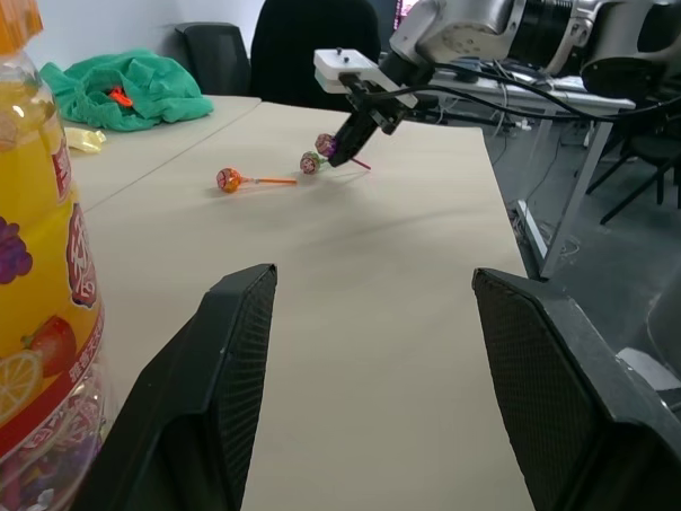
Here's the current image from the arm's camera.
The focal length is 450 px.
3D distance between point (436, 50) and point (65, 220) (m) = 0.379
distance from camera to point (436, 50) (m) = 0.412
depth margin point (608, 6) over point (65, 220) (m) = 0.236
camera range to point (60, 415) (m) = 0.135
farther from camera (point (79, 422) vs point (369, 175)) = point (369, 175)
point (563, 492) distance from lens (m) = 0.064
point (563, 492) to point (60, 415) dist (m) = 0.139
